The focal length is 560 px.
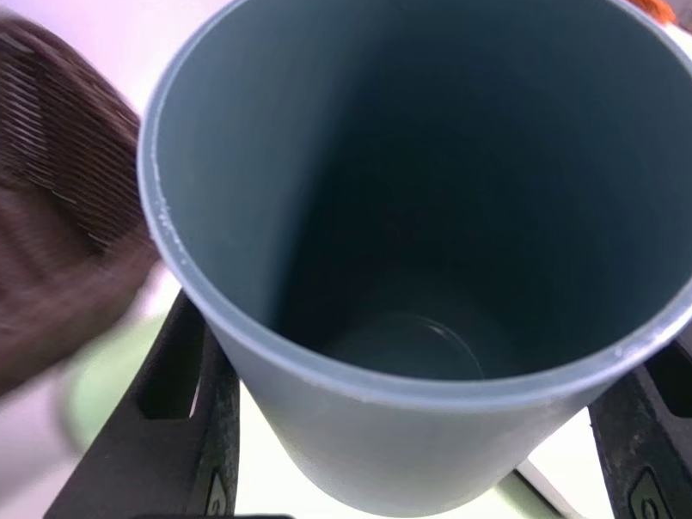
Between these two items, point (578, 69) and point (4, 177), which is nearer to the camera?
point (578, 69)

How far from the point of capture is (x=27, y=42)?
1.029 feet

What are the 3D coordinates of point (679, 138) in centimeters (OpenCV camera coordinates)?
(4.7, -1.7, 7.7)

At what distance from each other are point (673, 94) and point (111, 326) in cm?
29.6

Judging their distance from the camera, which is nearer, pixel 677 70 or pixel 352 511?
pixel 677 70

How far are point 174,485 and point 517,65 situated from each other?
8.8cm

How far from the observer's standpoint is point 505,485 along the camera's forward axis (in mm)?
295

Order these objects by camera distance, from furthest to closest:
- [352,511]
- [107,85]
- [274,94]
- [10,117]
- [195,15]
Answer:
[195,15]
[10,117]
[107,85]
[352,511]
[274,94]

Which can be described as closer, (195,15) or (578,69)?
(578,69)

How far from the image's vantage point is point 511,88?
0.10 meters

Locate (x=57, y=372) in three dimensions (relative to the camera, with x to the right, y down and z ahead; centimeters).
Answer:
(-15.8, 6.2, 30.4)

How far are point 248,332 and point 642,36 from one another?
7.1 cm

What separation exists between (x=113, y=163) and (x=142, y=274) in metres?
0.10

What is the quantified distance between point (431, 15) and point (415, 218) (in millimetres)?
51

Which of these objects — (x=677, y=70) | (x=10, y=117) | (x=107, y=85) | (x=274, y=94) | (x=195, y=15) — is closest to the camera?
(x=677, y=70)

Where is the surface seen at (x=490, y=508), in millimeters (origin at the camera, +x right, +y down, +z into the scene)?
(76, 131, 286)

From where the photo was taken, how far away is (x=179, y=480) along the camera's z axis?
75 millimetres

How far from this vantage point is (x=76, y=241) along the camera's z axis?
34.7cm

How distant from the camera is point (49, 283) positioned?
0.33 m

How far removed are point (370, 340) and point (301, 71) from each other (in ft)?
0.28

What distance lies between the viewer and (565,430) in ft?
0.94

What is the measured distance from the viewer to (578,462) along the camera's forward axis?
279 mm

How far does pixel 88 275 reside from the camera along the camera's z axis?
0.23m
